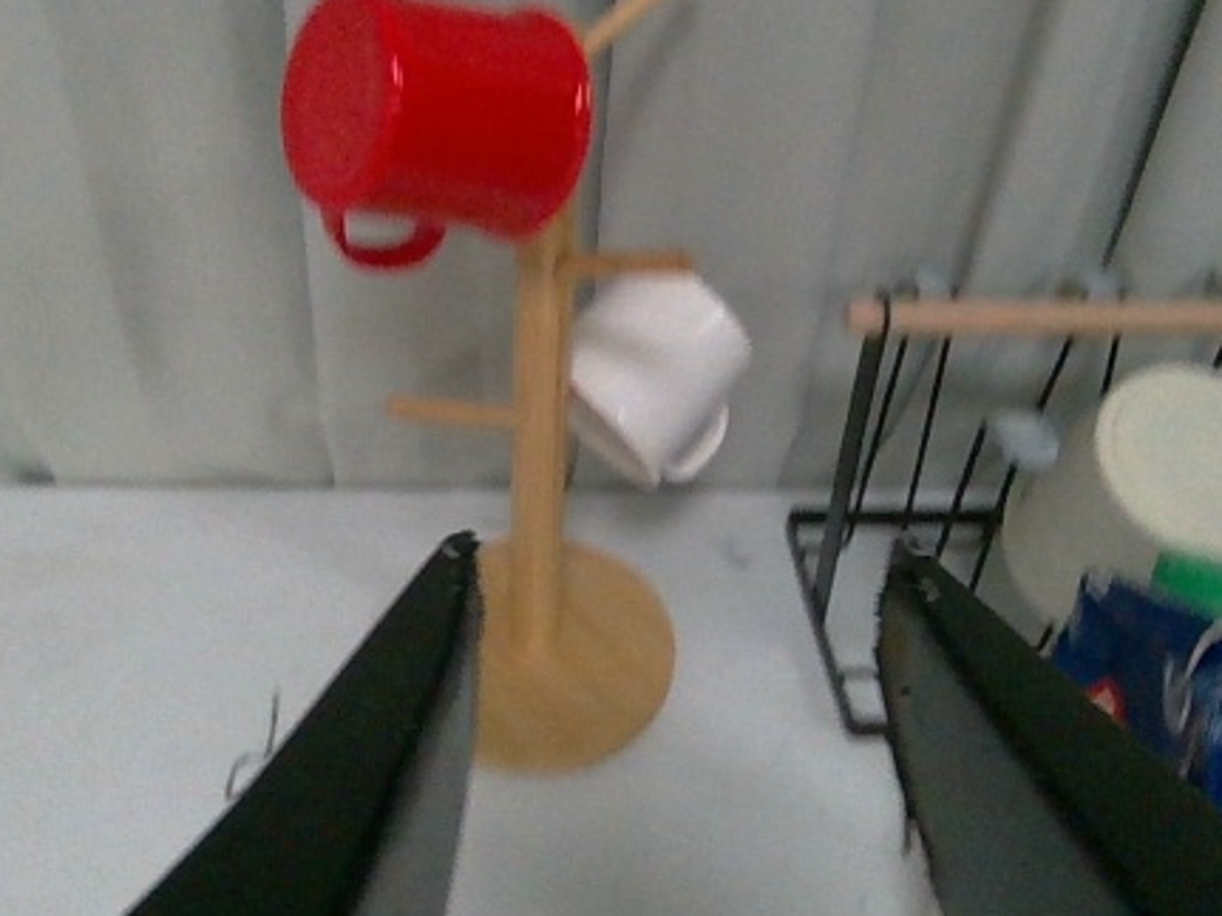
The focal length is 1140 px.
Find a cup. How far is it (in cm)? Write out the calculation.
Location: (432, 112)
Opposite edges: (282, 115), (585, 157)
Size in the image = sqrt((585 - 282)^2 + (157 - 115)^2) = 306 px
Actual size ≈ 9.2 cm
Distance = focal length * actual size / size in the image = 1140 * 9.2 / 306 = 34.3 cm
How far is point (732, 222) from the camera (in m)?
0.477
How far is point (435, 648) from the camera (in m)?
0.082
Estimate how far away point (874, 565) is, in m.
0.556
